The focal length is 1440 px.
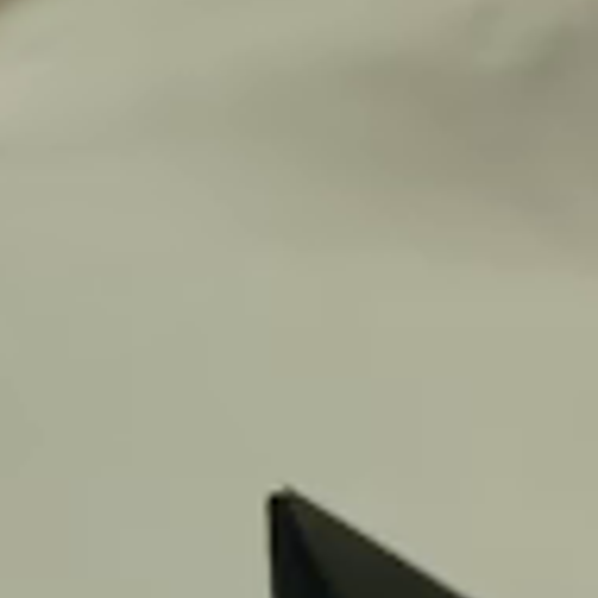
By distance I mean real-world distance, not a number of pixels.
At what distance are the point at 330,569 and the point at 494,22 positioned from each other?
3.53 inches

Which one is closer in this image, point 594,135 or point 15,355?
point 594,135

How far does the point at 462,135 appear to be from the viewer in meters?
0.226

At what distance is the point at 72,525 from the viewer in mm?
301

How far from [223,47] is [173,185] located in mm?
29

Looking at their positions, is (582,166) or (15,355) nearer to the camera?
(582,166)

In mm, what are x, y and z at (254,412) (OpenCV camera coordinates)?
(-8, 21, 264)

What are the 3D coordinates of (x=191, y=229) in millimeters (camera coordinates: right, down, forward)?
(-19, -13, 261)

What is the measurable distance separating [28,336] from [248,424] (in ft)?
0.185

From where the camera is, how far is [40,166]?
10.97 inches

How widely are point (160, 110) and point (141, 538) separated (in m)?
0.088

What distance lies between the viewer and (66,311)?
28.5cm

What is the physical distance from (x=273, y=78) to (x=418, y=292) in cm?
4.3

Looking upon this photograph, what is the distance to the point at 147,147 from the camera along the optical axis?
10.31 inches

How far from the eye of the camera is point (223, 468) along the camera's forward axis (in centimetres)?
27.2

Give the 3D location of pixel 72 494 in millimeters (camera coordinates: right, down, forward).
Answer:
(-47, 41, 298)

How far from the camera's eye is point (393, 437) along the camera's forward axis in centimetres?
24.8

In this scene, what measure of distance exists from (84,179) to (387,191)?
66mm

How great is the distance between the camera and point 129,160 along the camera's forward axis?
0.265 metres

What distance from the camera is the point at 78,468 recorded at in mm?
295
